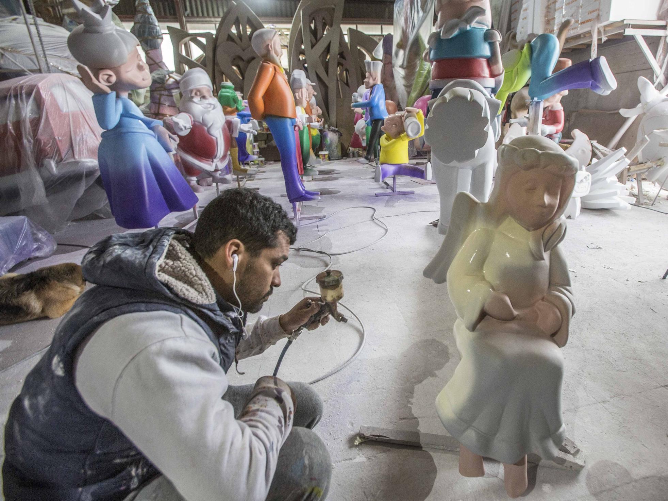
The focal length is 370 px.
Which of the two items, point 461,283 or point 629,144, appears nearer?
point 461,283

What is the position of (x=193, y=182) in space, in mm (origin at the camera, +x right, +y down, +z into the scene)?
(-1724, -829, 4497)

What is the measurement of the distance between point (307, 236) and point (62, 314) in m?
2.13

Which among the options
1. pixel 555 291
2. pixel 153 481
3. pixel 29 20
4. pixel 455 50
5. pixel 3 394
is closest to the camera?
pixel 153 481

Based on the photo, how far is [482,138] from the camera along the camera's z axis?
6.77ft

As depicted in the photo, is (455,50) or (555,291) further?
(455,50)

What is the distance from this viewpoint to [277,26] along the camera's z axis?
10.5 m

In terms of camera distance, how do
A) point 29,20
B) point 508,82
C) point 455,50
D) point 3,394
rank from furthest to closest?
point 29,20, point 508,82, point 455,50, point 3,394

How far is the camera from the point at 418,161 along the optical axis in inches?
336

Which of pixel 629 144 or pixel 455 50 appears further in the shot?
pixel 629 144

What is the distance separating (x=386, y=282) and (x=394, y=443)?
1.39m

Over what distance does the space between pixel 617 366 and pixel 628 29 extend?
5655 millimetres

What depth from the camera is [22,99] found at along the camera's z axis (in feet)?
12.2

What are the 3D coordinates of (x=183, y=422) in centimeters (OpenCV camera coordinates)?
(-28, 33, 69)

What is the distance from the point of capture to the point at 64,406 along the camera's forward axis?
79 centimetres

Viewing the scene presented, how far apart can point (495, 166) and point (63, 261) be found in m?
4.02

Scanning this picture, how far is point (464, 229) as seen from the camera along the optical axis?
4.41 feet

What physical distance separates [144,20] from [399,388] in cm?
802

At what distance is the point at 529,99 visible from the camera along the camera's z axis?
480 centimetres

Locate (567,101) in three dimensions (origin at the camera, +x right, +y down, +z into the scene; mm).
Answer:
(4783, -3043, 7495)

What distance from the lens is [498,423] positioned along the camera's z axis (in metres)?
1.16

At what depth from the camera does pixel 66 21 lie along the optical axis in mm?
6839

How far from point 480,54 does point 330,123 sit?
757 cm
